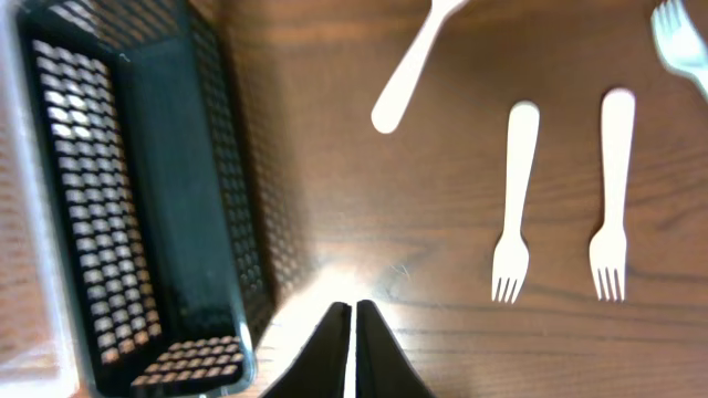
The range from the camera to the black perforated plastic rectangular basket located at <145, 199> is 0.328 meters.
Point <29, 354> is farther from the camera than point <228, 377> by 0.109 meters.
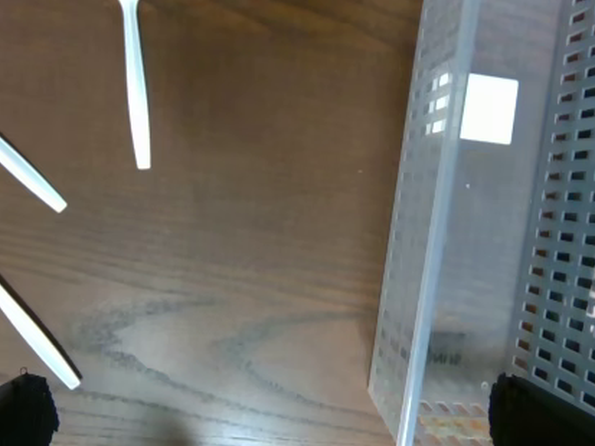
The range from the camera to point <236, 426> is 0.325 meters.
Point <520, 199> is farther from the camera than point <36, 321> by 0.058 meters.
